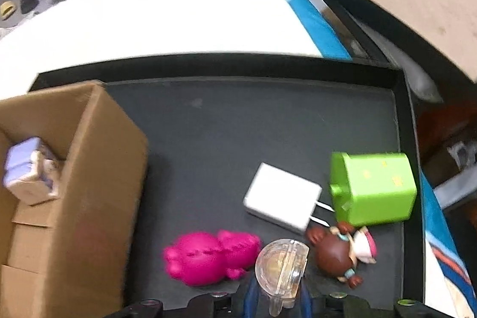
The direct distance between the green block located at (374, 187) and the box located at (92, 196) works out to 18 cm.
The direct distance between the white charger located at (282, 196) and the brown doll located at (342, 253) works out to 6 cm.
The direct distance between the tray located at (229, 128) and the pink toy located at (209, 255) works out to 13 cm.
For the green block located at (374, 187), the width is 6 cm.
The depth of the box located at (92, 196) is 17 cm.
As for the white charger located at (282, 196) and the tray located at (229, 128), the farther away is the tray.
